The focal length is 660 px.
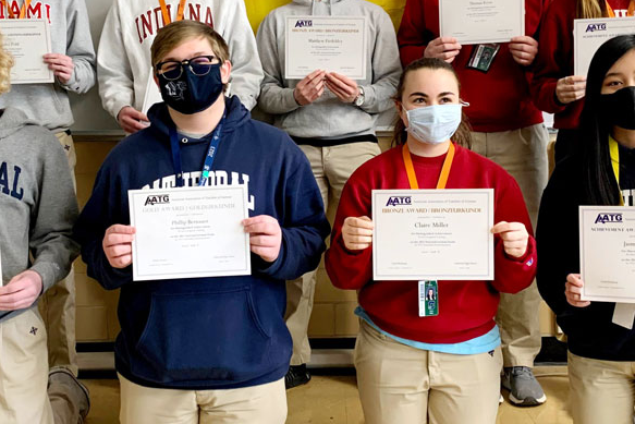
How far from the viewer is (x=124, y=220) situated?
2.26 m

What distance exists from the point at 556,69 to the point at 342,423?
1779 mm

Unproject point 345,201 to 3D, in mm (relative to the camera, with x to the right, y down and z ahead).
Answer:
(100, -40, 2331)

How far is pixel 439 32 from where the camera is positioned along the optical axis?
9.83ft

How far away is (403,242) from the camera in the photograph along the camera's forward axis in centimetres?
212

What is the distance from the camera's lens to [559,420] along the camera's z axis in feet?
9.36

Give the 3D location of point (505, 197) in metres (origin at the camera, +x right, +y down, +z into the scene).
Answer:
(0.65, -0.05, 2.27)

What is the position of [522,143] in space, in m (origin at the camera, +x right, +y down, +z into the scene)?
(0.95, -0.32, 3.05)

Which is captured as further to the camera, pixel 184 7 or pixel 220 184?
pixel 184 7

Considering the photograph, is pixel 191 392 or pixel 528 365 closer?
pixel 191 392

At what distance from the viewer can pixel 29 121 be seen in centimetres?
241

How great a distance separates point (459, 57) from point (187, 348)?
70.3 inches

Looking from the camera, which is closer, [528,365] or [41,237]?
[41,237]

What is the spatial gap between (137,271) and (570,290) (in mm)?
1353

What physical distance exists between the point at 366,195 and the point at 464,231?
39 centimetres

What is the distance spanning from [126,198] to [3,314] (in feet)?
1.96

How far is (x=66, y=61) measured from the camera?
9.70 feet

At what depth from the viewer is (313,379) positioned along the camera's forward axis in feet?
11.2

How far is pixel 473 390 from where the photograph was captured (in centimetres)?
228

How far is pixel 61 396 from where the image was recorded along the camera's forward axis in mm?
2804

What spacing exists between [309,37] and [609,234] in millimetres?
1523
